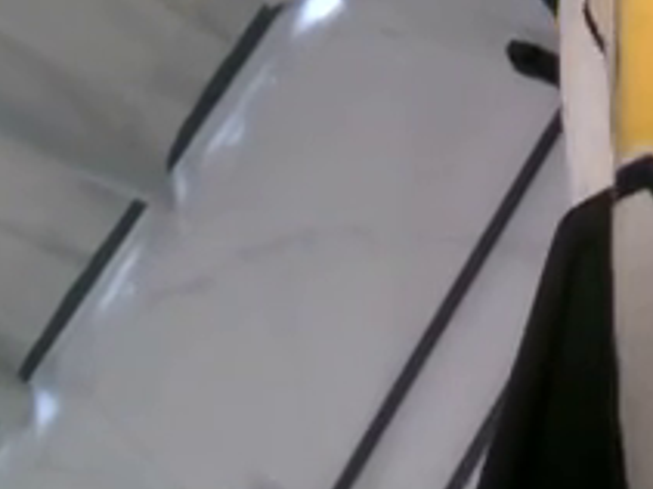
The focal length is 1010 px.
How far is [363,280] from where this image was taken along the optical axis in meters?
1.420

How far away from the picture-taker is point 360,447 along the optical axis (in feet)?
4.348

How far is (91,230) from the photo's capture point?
66.54 inches

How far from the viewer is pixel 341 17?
1.621 m

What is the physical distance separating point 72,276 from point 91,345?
0.114 m

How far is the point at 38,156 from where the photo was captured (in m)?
1.546

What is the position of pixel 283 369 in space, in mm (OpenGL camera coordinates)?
(-52, -175, -1446)

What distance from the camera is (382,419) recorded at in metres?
1.321

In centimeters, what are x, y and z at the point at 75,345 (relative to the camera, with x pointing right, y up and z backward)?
(-37.6, -15.8, -169.0)

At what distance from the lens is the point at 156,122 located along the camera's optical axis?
5.486 feet

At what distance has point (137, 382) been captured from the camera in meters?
1.595

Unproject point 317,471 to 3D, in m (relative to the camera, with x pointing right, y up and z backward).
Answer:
(-0.005, -0.300, -1.353)

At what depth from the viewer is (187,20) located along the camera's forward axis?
1.637m
